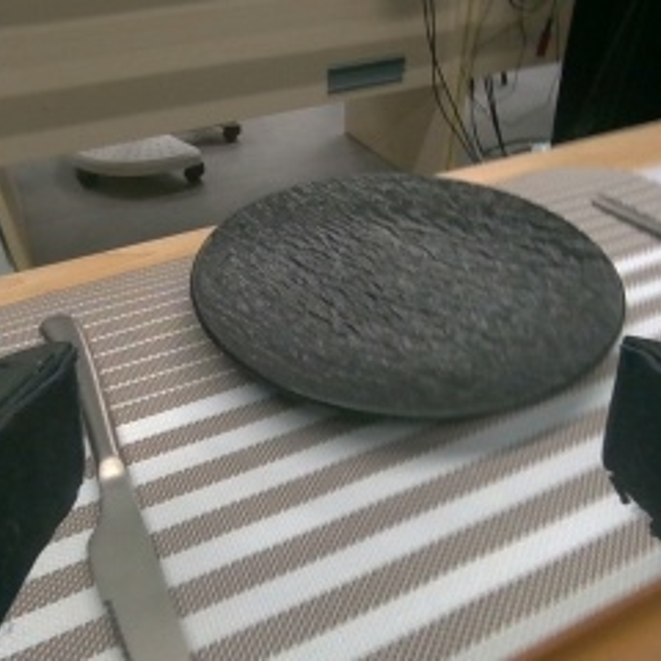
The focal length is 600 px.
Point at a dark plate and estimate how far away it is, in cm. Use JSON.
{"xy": [406, 290], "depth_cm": 30.7}
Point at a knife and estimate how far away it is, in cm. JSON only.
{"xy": [117, 527], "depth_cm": 21.1}
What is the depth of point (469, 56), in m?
1.510
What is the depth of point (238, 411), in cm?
25.5
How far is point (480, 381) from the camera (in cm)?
24.6
